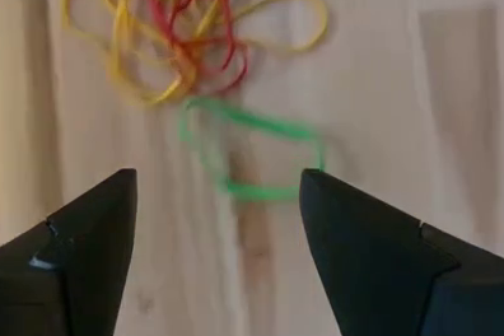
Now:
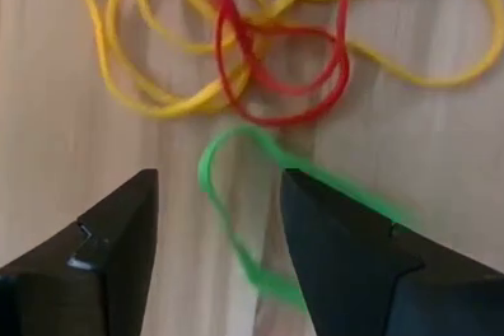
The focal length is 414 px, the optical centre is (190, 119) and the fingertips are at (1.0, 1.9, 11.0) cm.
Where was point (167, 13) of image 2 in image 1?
[145, 49]
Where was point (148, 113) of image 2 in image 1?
[145, 105]
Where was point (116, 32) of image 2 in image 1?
[120, 68]
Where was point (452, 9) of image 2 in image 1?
[295, 11]
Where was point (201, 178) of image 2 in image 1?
[183, 135]
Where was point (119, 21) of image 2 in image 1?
[121, 60]
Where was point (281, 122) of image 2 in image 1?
[219, 91]
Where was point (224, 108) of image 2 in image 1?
[186, 93]
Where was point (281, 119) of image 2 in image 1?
[220, 89]
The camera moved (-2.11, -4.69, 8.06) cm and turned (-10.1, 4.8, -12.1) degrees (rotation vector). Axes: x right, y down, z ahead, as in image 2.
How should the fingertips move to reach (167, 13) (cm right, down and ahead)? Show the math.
In image 1: (145, 49)
Lens distortion: small
Corrected for the turn = (145, 49) rotated by (10.1, -4.8, 12.1) degrees = (131, -42)
Disparity in y = -42 − 13 = -55 px
Pixels from centre = -42 − 119 = -161 px
Depth = (focal length × move down − pixels from centre × move ahead) / disparity = (414 × (-4.69) − (-161) × 8.06) / (-55) = (-1941.66 − (-1297.66)) / (-55) = -644 / (-55) = 11.7 cm
Right of the camera = (x − centre x) × depth / focal length = (167 − 190) × 11.7 / 414 = -0.6 cm
Down from the camera = (y − centre y) × depth / focal length = (13 − 119) × 11.7 / 414 = -3.0 cm
Offset = (right, down, depth) − fingertips = (-0.6, -3.0, 11.7) − (1.0, 1.9, 11.0) = (-1.6, -4.9, 0.7) cm
Between the fingers? no
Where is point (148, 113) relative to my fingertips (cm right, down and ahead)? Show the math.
In image 1: (145, 105)
Lens distortion: small
Corrected for the turn = (145, 105) rotated by (10.1, -4.8, 12.1) degrees = (120, 17)
Disparity in y = 17 − 113 = -96 px
Pixels from centre = 17 − 119 = -102 px
Depth = (focal length × move down − pixels from centre × move ahead) / disparity = (414 × (-4.69) − (-102) × 8.06) / (-96) = (-1941.66 − (-822.12)) / (-96) = -1119.54 / (-96) = 11.7 cm
Right of the camera = (x − centre x) × depth / focal length = (148 − 190) × 11.7 / 414 = -1.2 cm
Down from the camera = (y − centre y) × depth / focal length = (113 − 119) × 11.7 / 414 = -0.2 cm
Offset = (right, down, depth) − fingertips = (-1.2, -0.2, 11.7) − (1.0, 1.9, 11.0) = (-2.2, -2.1, 0.7) cm
Between the fingers? maybe
